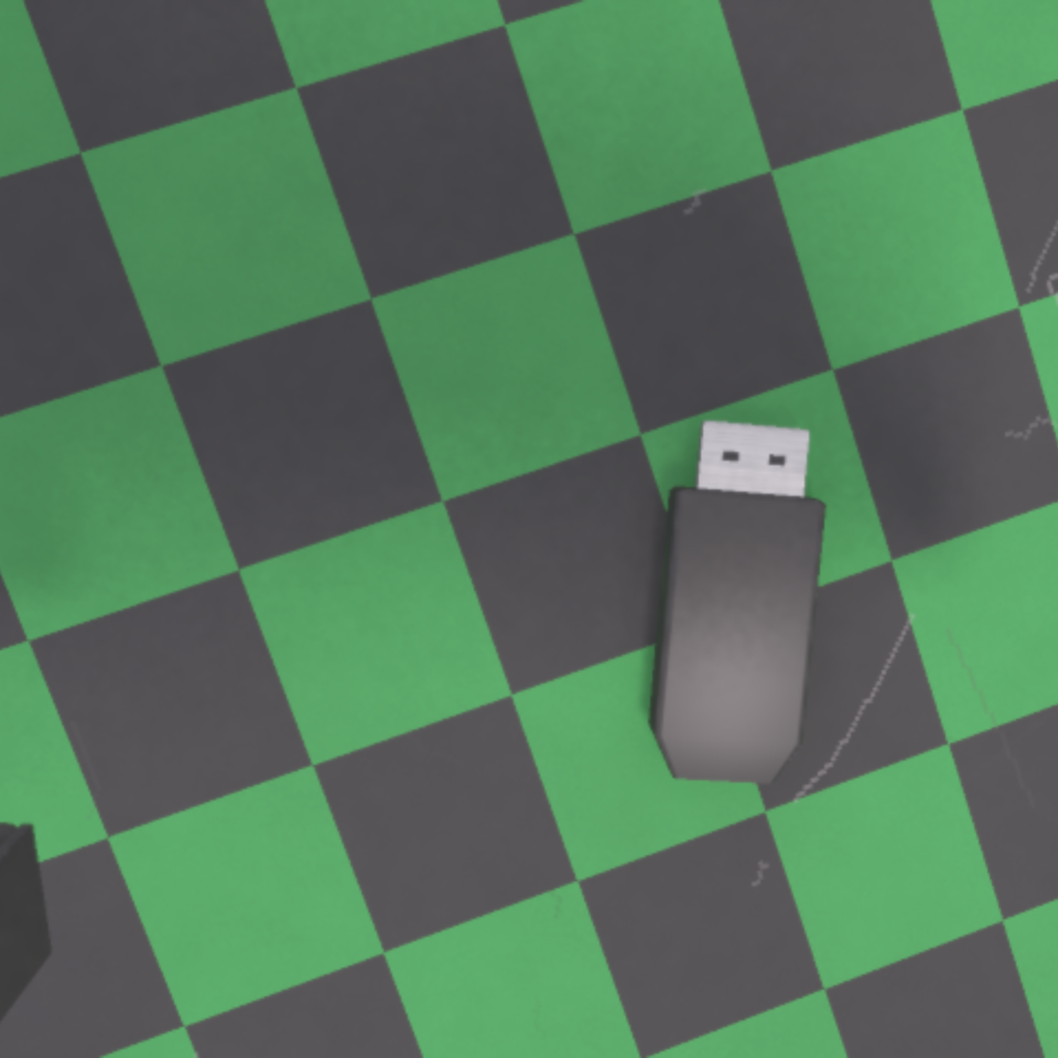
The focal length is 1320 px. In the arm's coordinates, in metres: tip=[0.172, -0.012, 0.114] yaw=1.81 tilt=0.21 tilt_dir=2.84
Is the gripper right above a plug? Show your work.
Plug: at (737, 607)
Where the gripper would land: (592, 704)
Error right in the picture ≈ 0.019 m
Error up in the picture ≈ 0.014 m
Picture right, in the arm's axes = (cos(yaw), sin(yaw)) = (cos(1.81), sin(1.81)) = (-0.237, 0.972)
Picture up, in the arm's axes = (-sin(yaw), cos(yaw)) = (-0.972, -0.237)
Move = error right × picture right + error up × picture up = 0.019 × (-0.237, 0.972) + 0.014 × (-0.972, -0.237) = (-0.018, 0.015) m
Goal = tip + move = (0.172, -0.012) + (-0.018, 0.015) = (0.154, 0.003) m
Length of the move = √((-0.018)² + 0.015²) = 0.023 m
Lined up (within 0.02 m)? 0.023 ≥ 0.02, so no
